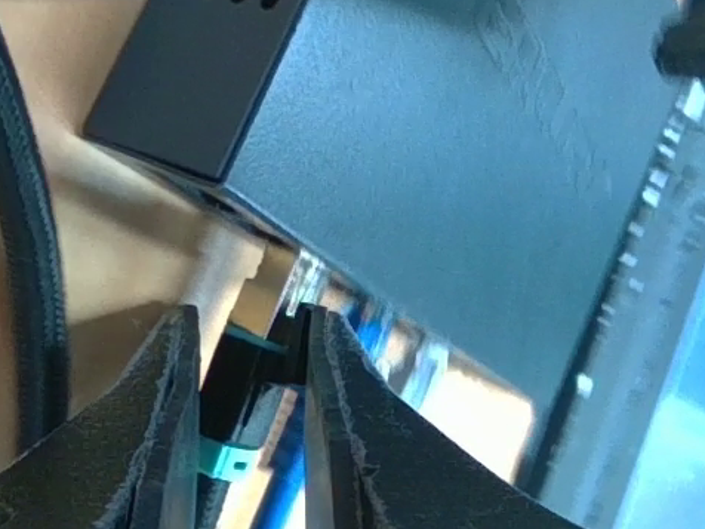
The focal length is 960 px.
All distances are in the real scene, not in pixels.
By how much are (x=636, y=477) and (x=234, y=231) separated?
0.362m

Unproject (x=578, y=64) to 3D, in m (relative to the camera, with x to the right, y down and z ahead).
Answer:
(0.044, -0.039, 0.192)

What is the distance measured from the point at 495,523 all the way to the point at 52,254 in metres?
0.068

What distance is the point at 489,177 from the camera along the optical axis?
172 millimetres

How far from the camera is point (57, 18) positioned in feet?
0.370

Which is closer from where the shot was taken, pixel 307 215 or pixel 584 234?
pixel 307 215

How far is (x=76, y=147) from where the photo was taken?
0.122m

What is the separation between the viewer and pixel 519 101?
0.570 feet

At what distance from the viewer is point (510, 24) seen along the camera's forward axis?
160 millimetres

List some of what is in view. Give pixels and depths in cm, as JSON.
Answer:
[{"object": "plug", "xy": [251, 386], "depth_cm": 13.8}]

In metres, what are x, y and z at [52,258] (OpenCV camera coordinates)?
(-0.038, -0.001, 0.118)

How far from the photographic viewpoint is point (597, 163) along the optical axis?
0.221 metres

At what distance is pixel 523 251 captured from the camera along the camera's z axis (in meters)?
0.199

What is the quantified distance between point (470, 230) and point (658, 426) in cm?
33.2

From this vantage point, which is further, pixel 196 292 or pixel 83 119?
pixel 196 292

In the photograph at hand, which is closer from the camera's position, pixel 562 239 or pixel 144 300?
pixel 144 300

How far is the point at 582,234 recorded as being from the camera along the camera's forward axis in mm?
228

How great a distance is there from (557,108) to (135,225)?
93 mm
